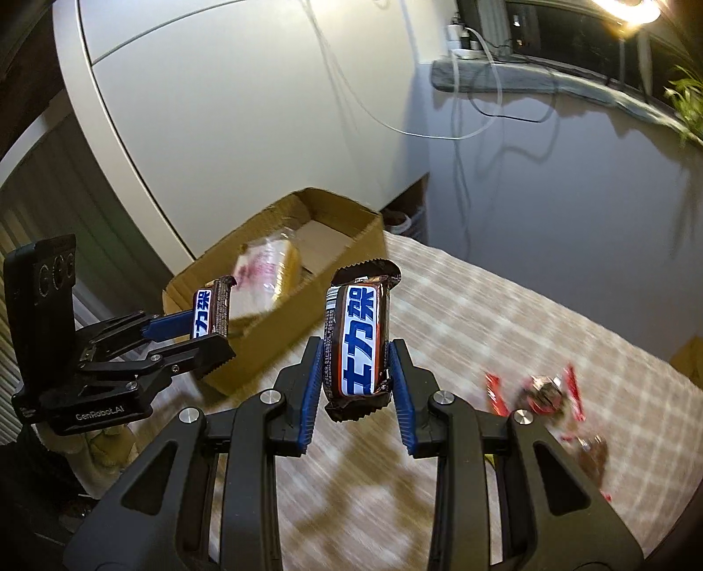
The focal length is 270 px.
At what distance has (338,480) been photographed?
172 mm

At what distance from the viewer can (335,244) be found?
1.196 feet

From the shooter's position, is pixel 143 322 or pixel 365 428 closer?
pixel 143 322

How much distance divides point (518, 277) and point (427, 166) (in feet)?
1.398

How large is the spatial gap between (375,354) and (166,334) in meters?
0.168

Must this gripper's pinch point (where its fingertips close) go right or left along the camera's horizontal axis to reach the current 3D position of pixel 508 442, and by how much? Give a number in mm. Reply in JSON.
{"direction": "right", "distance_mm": 44}

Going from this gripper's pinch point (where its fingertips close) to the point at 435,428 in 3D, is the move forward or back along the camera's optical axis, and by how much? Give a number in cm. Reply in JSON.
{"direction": "back", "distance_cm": 6.1}

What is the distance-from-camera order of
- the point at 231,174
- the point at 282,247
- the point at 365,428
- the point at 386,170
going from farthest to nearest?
the point at 386,170
the point at 231,174
the point at 282,247
the point at 365,428

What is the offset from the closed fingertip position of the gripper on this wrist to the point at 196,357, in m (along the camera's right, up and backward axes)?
(-0.094, -0.011, -0.007)

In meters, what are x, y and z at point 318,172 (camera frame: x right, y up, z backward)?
(-0.063, 0.192, -0.468)

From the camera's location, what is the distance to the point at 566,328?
0.207m

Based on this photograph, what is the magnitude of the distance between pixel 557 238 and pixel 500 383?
0.544m

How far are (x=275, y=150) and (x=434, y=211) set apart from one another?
0.569 meters

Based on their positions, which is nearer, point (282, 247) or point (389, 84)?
point (282, 247)

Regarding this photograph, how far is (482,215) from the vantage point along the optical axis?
68.2 centimetres

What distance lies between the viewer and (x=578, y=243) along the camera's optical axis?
0.486m

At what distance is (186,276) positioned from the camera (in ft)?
1.041

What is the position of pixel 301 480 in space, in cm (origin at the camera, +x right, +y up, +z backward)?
(-4.3, -16.8, -17.5)

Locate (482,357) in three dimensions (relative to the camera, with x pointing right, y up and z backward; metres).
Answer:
(0.117, -0.072, -0.219)

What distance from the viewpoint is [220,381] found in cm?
22.4

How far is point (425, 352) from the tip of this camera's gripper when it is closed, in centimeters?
13.0

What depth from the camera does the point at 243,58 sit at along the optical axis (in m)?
0.270

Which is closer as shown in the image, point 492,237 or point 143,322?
point 143,322

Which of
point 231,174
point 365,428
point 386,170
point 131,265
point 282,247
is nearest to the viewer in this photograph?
point 365,428

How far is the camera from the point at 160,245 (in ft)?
1.005

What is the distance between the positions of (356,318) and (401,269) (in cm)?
20.6

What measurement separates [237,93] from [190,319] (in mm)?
321
